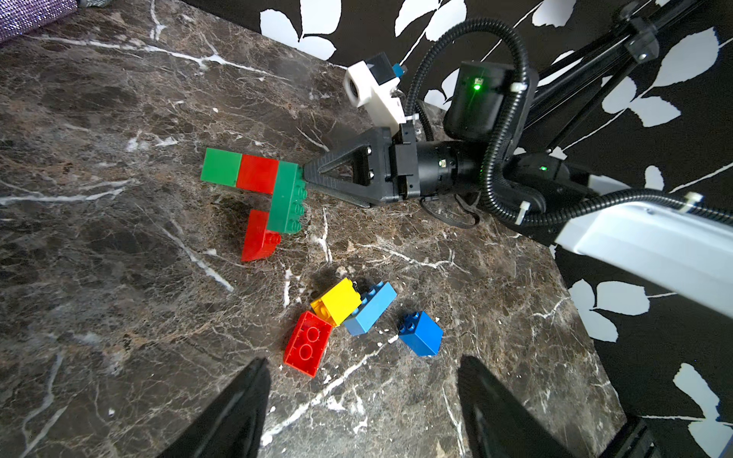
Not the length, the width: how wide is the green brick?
1.1 in
